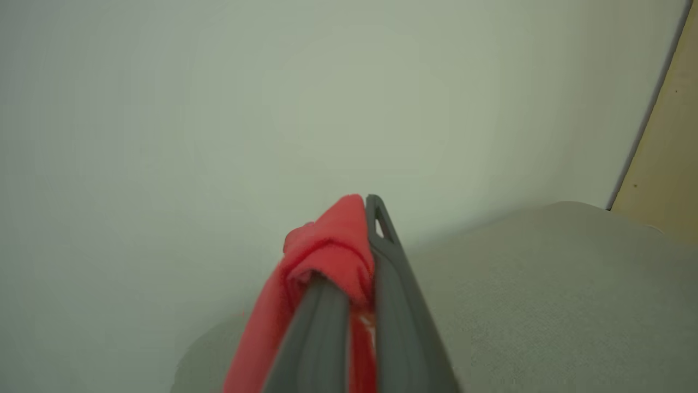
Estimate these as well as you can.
- range to the spot at pixel (199, 32): 301 millimetres
- range to the spot at pixel (114, 195): 350 millimetres
- range to the spot at pixel (526, 14): 449 millimetres
